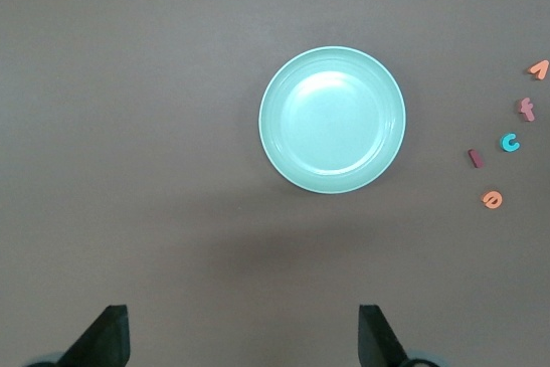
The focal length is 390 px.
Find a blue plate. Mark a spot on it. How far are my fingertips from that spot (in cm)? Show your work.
Where the fingertips would meet: at (245, 313), depth ≈ 16.4 cm
Blue plate: at (332, 111), depth ≈ 54.0 cm
Forward = object depth − fingertip depth = 54.0 − 16.4 = 37.6 cm
Right of the fingertips ≈ 9.7 cm
Down from the fingertips ≈ -13.9 cm
Straight-line distance = √(forward² + right² + down²) = √(37.6² + 9.7² + (-13.9)²) = 41.2 cm
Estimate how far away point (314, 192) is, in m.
0.56
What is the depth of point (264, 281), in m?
0.59
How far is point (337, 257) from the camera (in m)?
0.58
